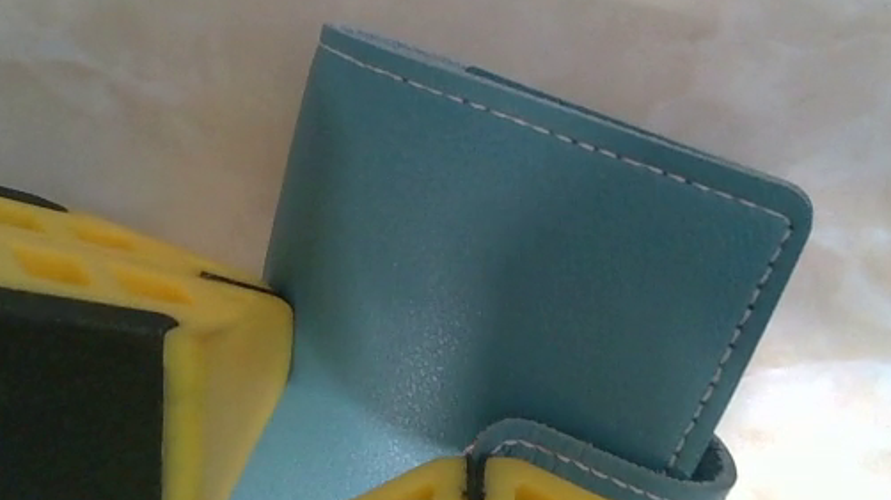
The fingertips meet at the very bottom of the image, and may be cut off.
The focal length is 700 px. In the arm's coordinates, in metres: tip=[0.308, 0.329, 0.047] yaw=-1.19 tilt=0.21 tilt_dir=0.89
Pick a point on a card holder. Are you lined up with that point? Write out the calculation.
Card holder: pixel (517, 273)
Going straight down, the gripper lands at: (484, 449)
Offset right in the image ≈ 0.004 m
Offset up in the image ≈ 0.027 m
Image right, in the arm's axes = (cos(yaw), sin(yaw)) = (cos(-1.19), sin(-1.19)) = (0.372, -0.928)
Image up, in the arm's axes = (-sin(yaw), cos(yaw)) = (0.928, 0.372)
Move = offset right × image right + offset up × image up = 0.004 × (0.372, -0.928) + 0.027 × (0.928, 0.372) = (0.027, 0.006) m
Target = tip + move = (0.308, 0.329) + (0.027, 0.006) = (0.335, 0.335) m
Length of the move = √(0.027² + 0.006²) = 0.028 m
Lined up (within 0.02 m)? 0.028 ≥ 0.02, so no
